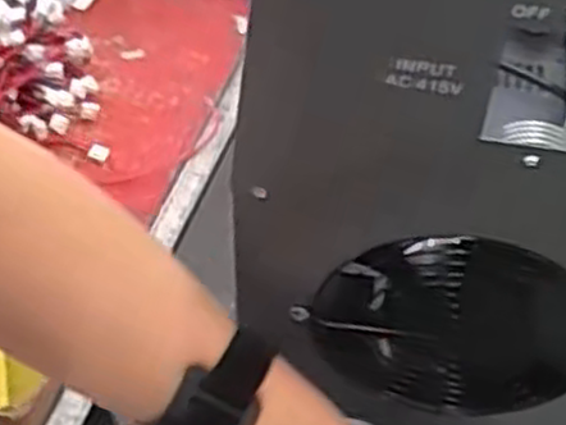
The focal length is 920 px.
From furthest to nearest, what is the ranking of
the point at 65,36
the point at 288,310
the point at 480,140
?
the point at 65,36, the point at 288,310, the point at 480,140

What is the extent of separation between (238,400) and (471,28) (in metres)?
0.174

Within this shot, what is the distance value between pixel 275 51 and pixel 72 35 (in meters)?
0.546

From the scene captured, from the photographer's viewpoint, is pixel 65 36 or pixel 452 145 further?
pixel 65 36

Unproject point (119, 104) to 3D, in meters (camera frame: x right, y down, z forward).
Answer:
(-0.147, -0.097, 0.862)

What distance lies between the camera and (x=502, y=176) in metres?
0.390

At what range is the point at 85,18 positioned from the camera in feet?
3.154

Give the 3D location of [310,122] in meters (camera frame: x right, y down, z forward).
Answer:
(0.012, -0.038, 0.394)

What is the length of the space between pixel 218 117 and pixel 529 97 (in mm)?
478

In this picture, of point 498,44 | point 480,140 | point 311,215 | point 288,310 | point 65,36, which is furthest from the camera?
point 65,36

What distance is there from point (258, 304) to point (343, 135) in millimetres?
127

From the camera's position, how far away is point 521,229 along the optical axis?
0.408 metres

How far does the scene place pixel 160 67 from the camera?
0.896 m

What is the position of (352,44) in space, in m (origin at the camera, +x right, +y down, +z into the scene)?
(0.027, -0.065, 0.360)

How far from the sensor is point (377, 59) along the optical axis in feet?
1.191

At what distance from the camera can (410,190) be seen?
404 mm

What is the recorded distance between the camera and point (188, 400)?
0.375 meters

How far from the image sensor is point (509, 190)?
0.394 meters

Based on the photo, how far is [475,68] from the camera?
0.354 metres

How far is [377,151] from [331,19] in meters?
0.066

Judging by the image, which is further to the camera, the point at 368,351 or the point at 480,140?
the point at 368,351

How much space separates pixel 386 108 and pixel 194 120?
17.84 inches
